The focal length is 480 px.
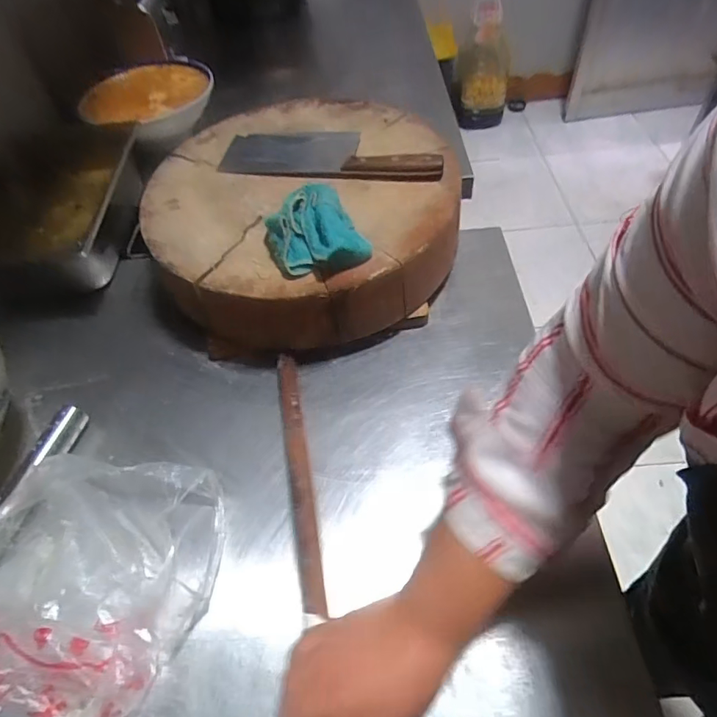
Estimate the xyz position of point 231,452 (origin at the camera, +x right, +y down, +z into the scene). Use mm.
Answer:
(-139, 103, 530)

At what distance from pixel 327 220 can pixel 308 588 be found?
36.5 cm

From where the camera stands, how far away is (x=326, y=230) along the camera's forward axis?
51.4cm

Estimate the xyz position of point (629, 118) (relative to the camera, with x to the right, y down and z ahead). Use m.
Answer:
(1.183, -1.048, 2.110)

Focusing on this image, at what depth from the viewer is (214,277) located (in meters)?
0.534

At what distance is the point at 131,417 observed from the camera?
0.573m

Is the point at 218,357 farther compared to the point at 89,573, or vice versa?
the point at 218,357

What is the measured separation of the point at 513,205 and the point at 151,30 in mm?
1395

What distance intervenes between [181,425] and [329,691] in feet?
1.071

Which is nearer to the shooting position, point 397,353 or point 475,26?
point 397,353

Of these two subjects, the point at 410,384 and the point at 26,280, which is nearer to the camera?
the point at 410,384

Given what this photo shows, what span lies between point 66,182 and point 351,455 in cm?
68.7

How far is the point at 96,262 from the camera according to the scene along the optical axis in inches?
26.81

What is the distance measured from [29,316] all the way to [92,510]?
327mm

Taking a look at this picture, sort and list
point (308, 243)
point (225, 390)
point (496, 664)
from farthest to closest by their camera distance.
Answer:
point (225, 390)
point (308, 243)
point (496, 664)

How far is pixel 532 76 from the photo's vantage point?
2203 millimetres

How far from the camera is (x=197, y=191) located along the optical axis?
64.4cm

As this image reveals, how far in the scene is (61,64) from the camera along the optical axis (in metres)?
0.866

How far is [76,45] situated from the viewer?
85.7cm

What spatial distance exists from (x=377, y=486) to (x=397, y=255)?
0.822ft

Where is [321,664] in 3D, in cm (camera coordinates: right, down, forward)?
(-2.6, 21.4, 33.8)

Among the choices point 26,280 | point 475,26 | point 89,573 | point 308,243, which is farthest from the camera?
point 475,26

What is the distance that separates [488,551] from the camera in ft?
1.036
